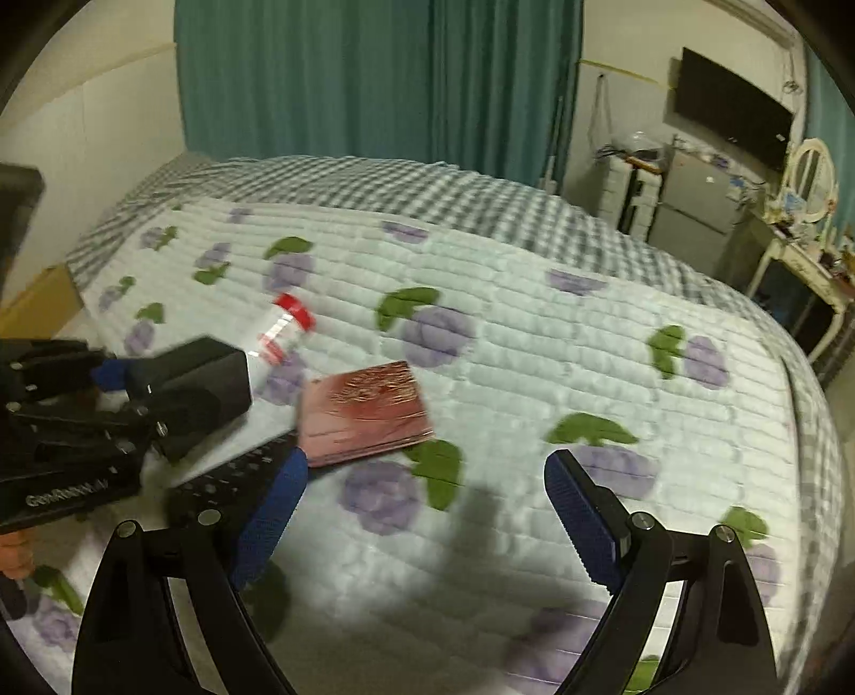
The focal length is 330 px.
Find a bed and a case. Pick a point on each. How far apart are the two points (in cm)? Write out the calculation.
Bed: at (534, 332), depth ~ 20.4 cm
Case: at (362, 415), depth ~ 16.9 cm
Difference across the image ~ 11.3 cm
Depth difference = 20.4 - 16.9 = 3.5 cm
Total distance = sqrt(difference across the image**2 + depth difference**2) = sqrt(11.3**2 + 3.5**2) = 11.8 cm
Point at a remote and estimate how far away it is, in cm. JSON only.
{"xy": [234, 482], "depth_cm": 14.9}
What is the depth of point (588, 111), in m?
1.254
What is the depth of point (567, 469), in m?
0.096
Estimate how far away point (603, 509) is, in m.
0.074
